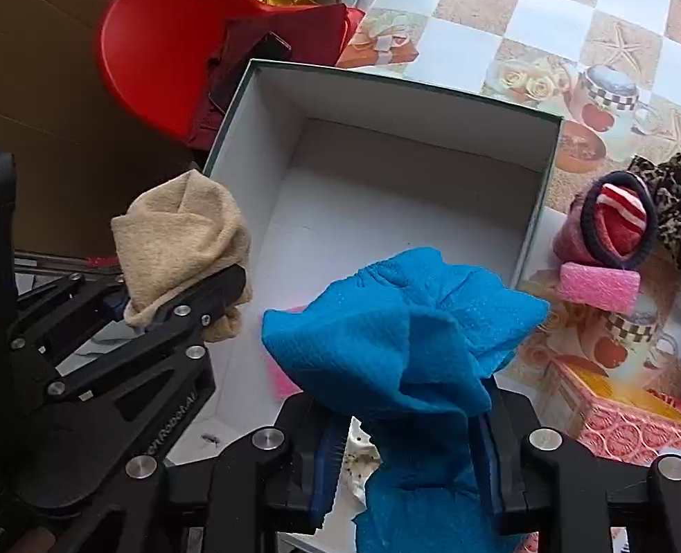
**How much is the distance from the white cardboard box at (258, 122) to the surface at (354, 240)? Answer in a sentence.**
Going straight from the white cardboard box at (258, 122) to the surface at (354, 240) covers 11.6 cm.

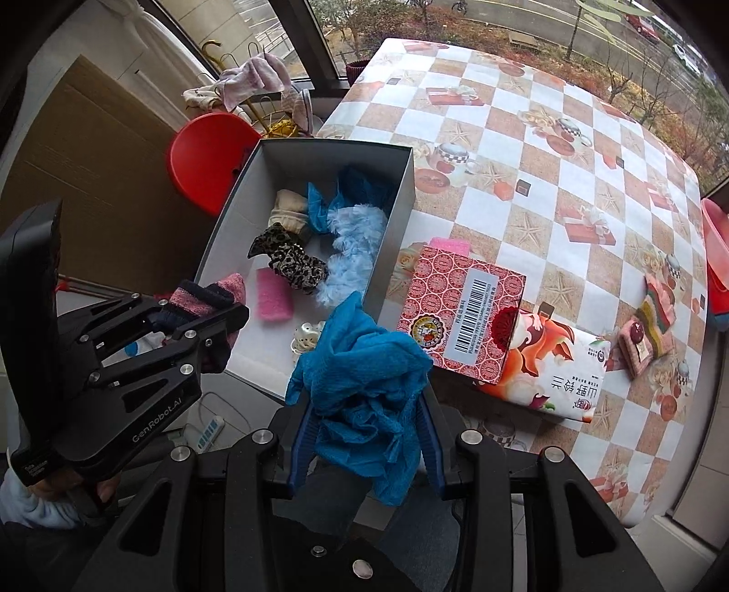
**How much is the distance from the bunched bright-blue cloth at (365, 369) to the small white clip at (306, 339)? Answer in a sentence.**
Going straight from the bunched bright-blue cloth at (365, 369) to the small white clip at (306, 339) covers 21.6 cm.

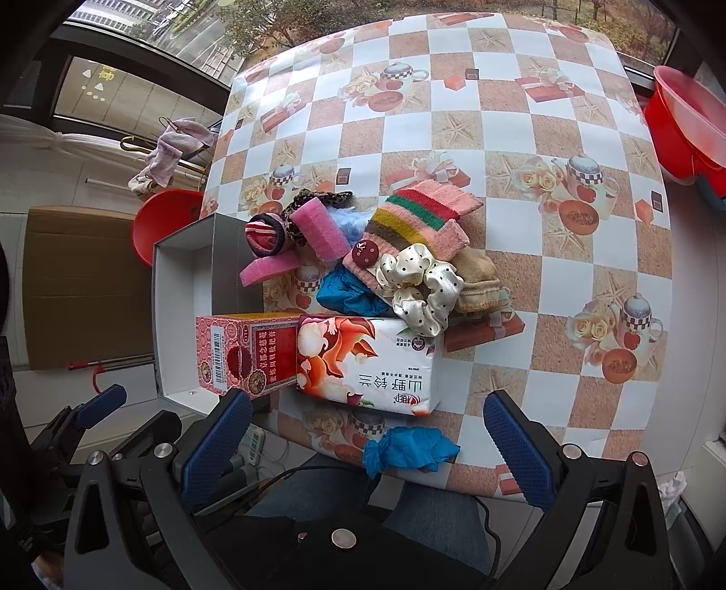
**How much is the distance from the dotted scrunchie at (419, 288) to the table at (499, 113)? Answer in a sentence.**
Going straight from the dotted scrunchie at (419, 288) to the table at (499, 113) covers 26.3 cm.

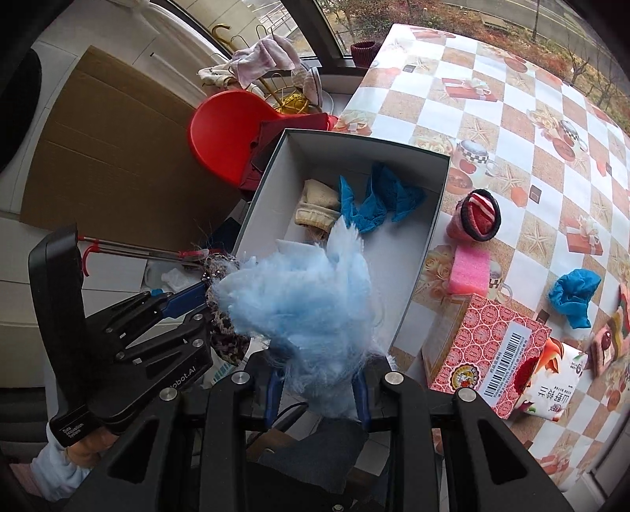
**How much is the distance from the scarf at (225, 327) to the red striped sock at (478, 217)? Answer in a sentence.**
Going straight from the scarf at (225, 327) to the red striped sock at (478, 217) covers 27.2 cm.

